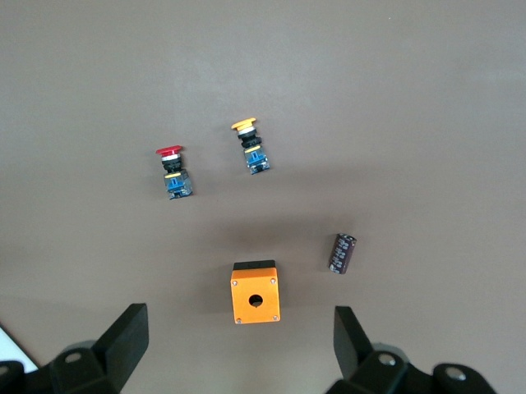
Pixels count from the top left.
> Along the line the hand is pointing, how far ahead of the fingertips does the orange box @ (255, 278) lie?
Something like 31.4 centimetres.
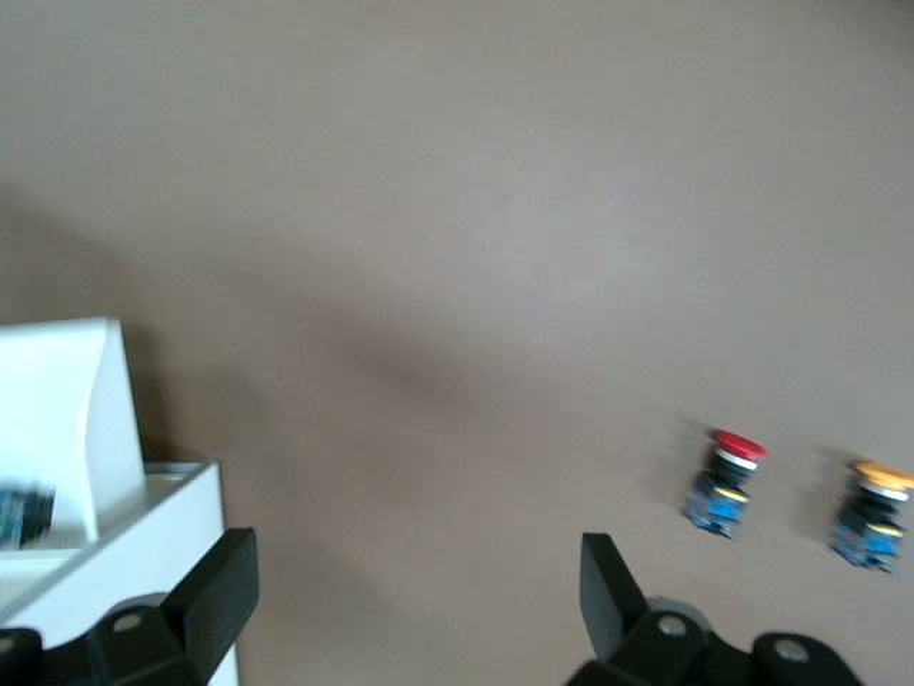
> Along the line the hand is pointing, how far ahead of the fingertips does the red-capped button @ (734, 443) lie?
Something like 26.8 centimetres.
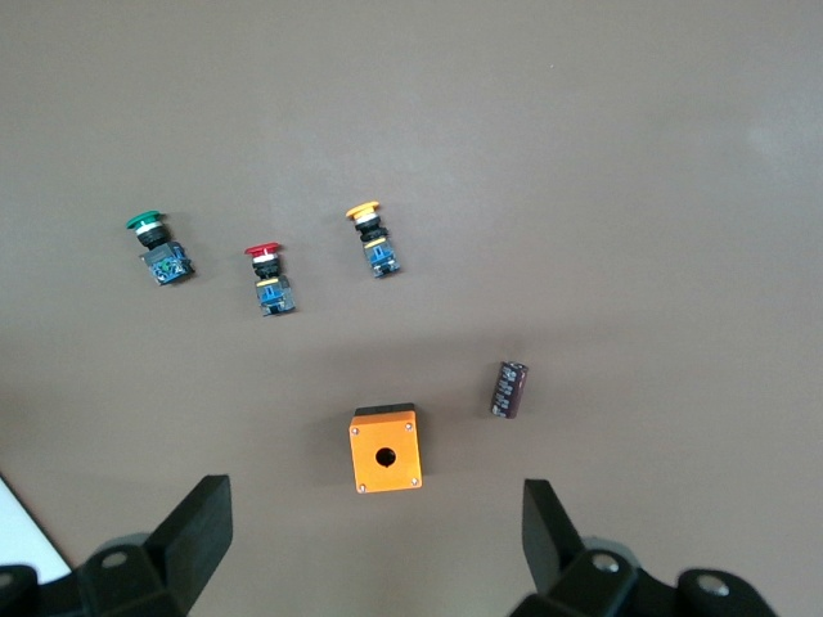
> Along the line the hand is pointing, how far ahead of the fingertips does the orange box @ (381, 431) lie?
Something like 36.4 centimetres.
